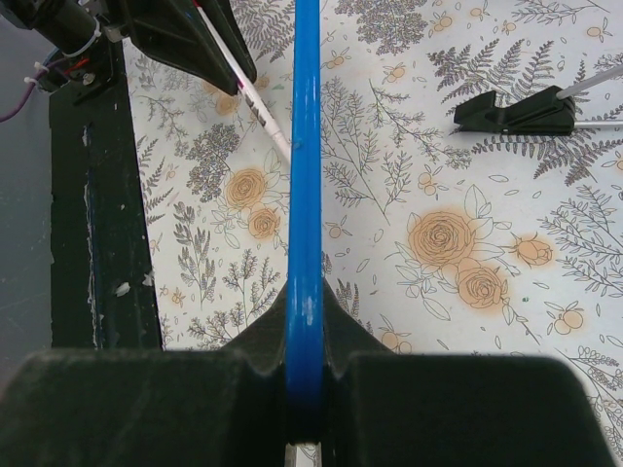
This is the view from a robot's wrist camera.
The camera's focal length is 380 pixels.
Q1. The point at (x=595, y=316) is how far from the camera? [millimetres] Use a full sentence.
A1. The distance from the camera to the point at (x=595, y=316) comes out to 215 millimetres.

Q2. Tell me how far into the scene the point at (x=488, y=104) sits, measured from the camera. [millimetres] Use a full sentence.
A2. As far as I can tell, the point at (x=488, y=104) is 245 millimetres from the camera.

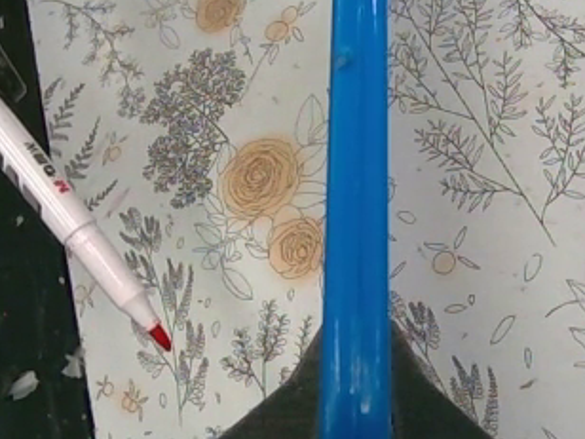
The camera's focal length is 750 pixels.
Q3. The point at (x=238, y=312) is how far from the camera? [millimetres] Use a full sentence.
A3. The distance from the camera to the point at (x=238, y=312) comes out to 314 millimetres.

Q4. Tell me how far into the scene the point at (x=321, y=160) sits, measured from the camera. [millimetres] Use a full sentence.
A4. As far as I can tell, the point at (x=321, y=160) is 322 millimetres from the camera.

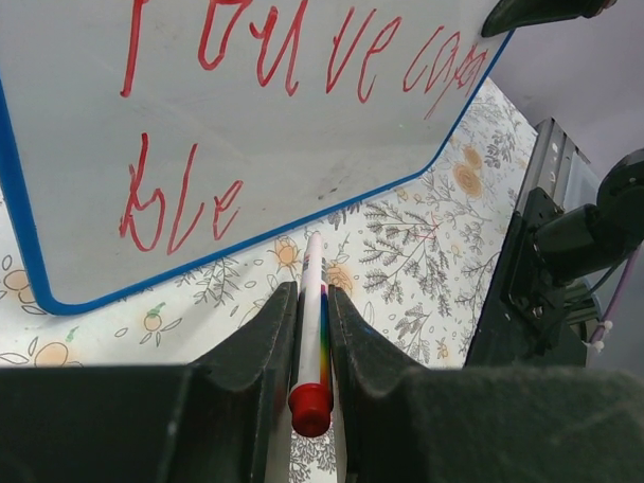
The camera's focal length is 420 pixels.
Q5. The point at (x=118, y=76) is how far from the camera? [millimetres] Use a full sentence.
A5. The distance from the camera to the point at (x=118, y=76) comes out to 114 millimetres.

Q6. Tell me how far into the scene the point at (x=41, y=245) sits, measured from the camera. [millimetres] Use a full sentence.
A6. As far as I can tell, the point at (x=41, y=245) is 136 millimetres from the camera.

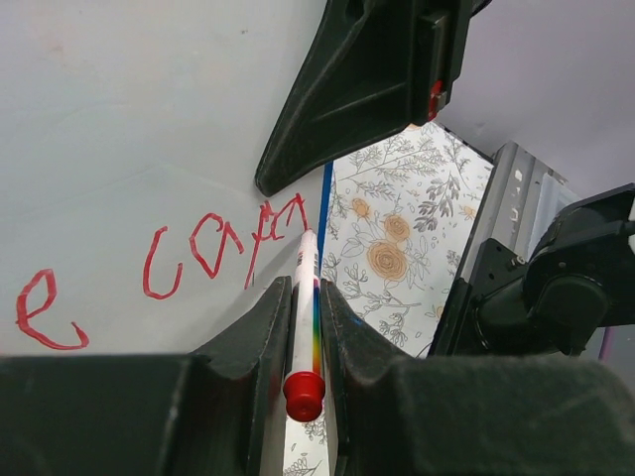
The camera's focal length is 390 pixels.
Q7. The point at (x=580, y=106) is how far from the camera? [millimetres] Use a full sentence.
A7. The distance from the camera to the point at (x=580, y=106) comes out to 454 millimetres.

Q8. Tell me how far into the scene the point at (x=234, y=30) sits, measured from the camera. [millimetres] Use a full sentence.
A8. As far as I can tell, the point at (x=234, y=30) is 128 millimetres from the camera.

